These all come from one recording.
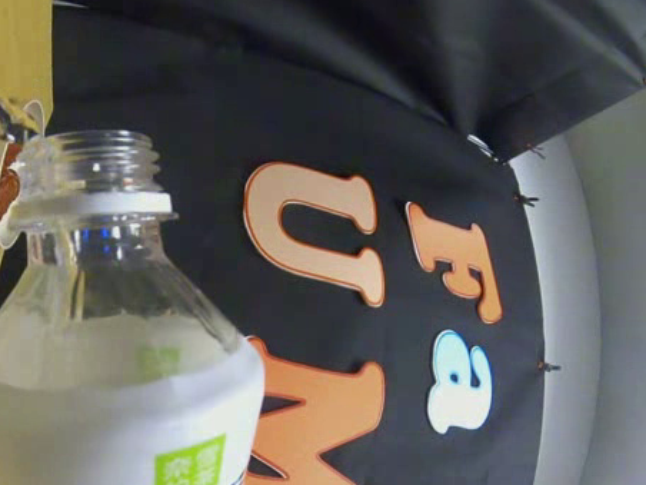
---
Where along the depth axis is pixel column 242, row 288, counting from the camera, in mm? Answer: 734
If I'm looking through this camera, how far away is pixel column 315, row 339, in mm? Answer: 760
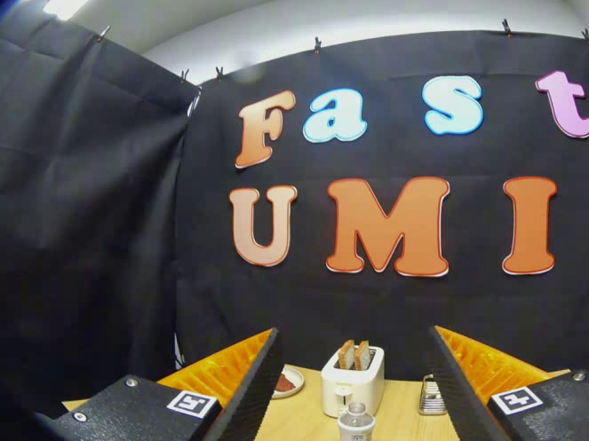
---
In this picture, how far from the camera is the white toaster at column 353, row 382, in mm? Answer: 500
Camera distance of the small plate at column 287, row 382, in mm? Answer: 690
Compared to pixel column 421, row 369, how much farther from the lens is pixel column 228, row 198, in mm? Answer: 421
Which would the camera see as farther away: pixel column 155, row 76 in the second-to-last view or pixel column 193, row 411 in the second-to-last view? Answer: pixel column 155, row 76 in the second-to-last view
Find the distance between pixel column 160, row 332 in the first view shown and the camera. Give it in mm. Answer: 68
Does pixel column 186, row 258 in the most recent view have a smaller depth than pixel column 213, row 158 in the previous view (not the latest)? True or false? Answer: False.
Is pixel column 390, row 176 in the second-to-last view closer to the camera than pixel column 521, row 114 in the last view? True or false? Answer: False.
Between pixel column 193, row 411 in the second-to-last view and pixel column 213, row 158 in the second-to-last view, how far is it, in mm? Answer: 814
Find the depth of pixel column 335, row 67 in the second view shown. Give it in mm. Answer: 935
